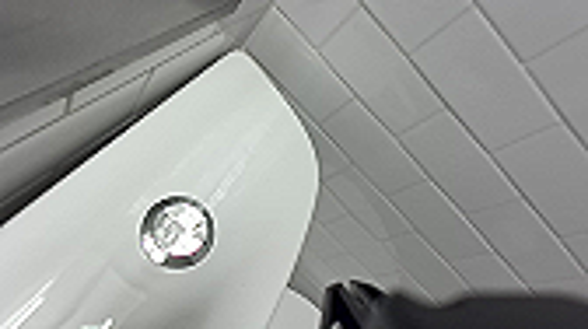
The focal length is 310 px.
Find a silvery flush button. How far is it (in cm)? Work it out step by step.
Position in the image: (180, 225)
Edges: (141, 232), (211, 232)
Apparent size = 211 − 141 = 70 px
True size ≈ 5.3 cm
Distance = focal length × true size ÷ apparent size = 310 × 5.3 ÷ 70 = 23.5 cm
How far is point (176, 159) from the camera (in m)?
0.269
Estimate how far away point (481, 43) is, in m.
0.303
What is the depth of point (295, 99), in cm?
43.8
